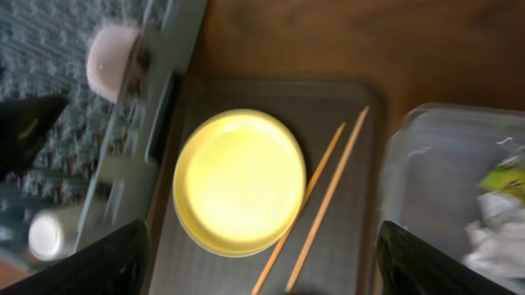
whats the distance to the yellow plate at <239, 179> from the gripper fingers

0.274 meters

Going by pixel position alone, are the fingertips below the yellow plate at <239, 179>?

yes

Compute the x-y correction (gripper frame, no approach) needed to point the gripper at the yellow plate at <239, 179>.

left by 0.030 meters; down by 0.122 meters

